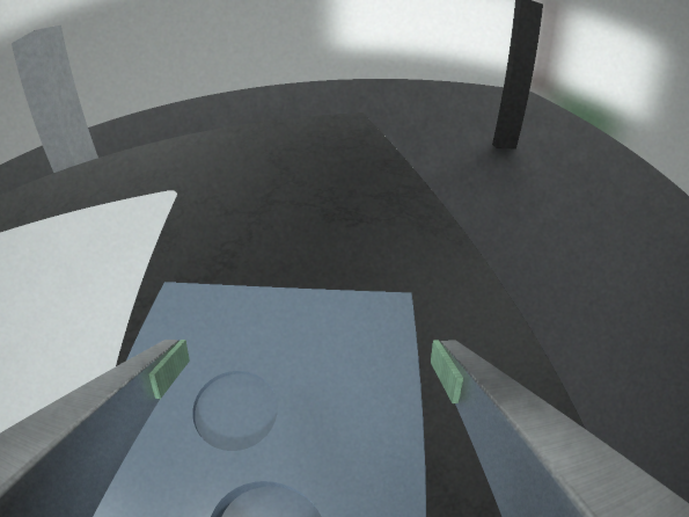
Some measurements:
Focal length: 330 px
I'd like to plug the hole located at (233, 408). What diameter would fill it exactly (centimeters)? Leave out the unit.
4.6
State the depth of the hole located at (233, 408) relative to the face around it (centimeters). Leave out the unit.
0.3
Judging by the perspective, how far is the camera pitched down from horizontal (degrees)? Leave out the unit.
42
